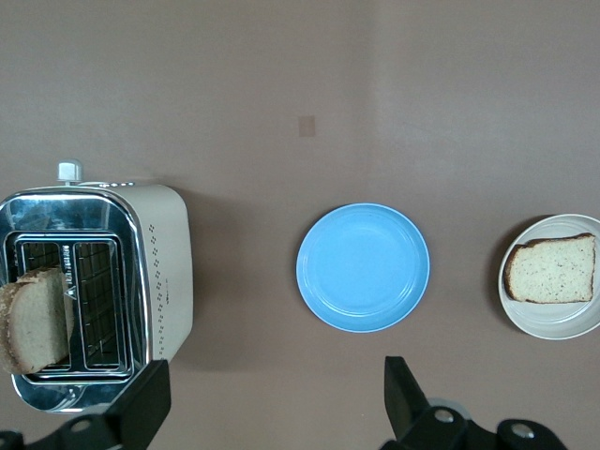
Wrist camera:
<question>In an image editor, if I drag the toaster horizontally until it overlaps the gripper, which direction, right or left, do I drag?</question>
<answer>right</answer>
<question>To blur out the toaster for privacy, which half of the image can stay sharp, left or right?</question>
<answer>right</answer>
